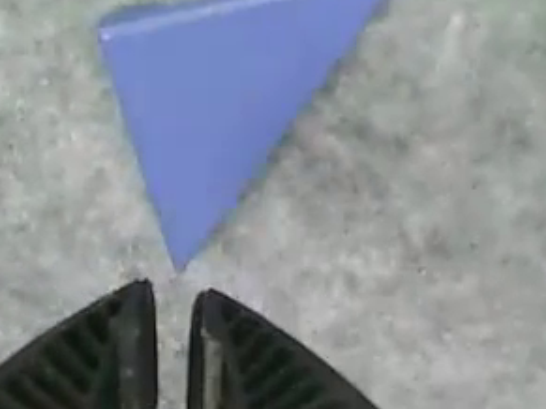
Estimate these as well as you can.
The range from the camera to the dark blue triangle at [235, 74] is 13.1 centimeters.
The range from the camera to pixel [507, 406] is 18.0 centimeters.
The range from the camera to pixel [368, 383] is 17.6 centimeters.
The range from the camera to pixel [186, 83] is 13.1 centimeters.
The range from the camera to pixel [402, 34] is 13.7 centimeters.
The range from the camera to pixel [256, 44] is 12.9 centimeters.
